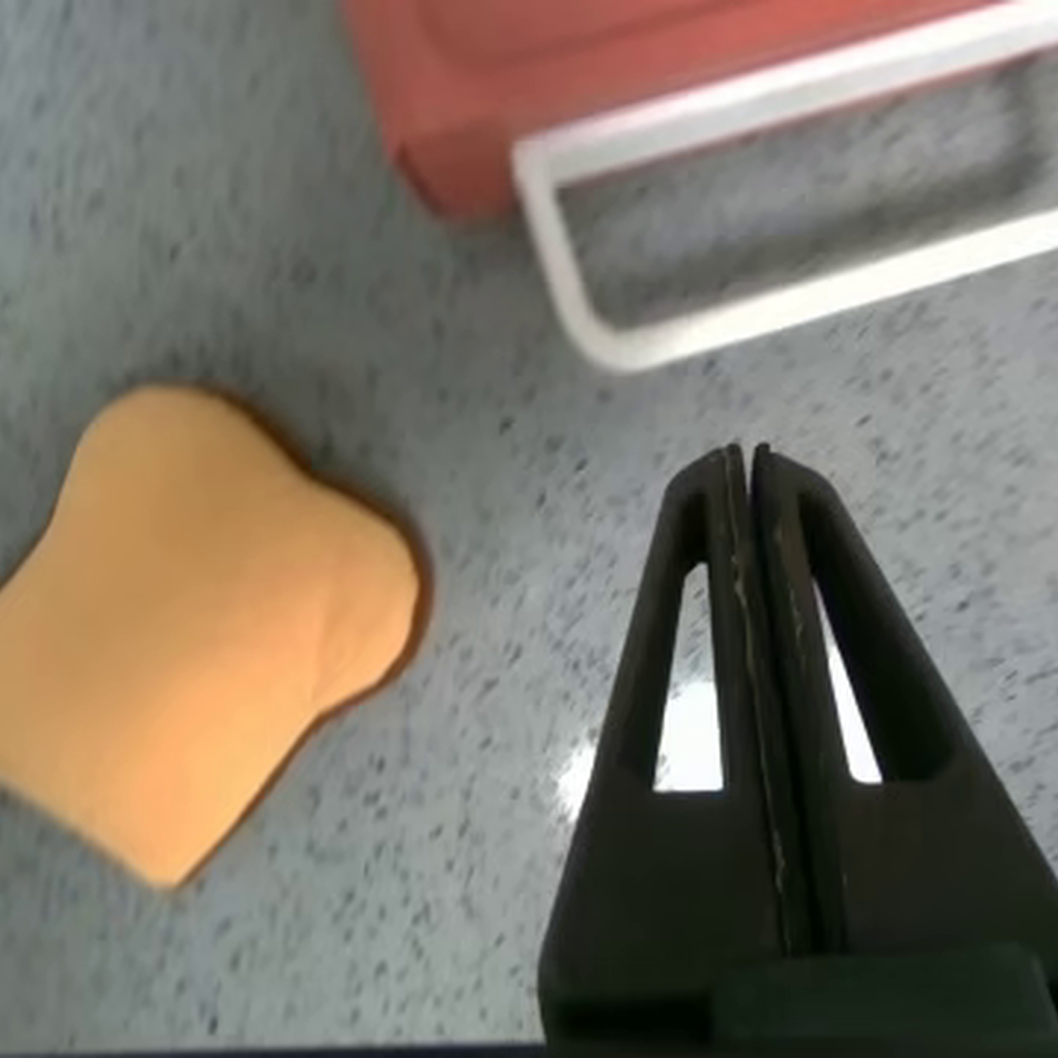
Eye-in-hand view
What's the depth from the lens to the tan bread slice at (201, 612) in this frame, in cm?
About 23.5 centimeters.
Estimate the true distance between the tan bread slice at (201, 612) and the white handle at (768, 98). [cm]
About 18.2 centimeters.
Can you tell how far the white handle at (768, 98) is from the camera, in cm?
About 20.9 centimeters.
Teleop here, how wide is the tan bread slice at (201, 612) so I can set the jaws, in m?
About 0.080 meters.
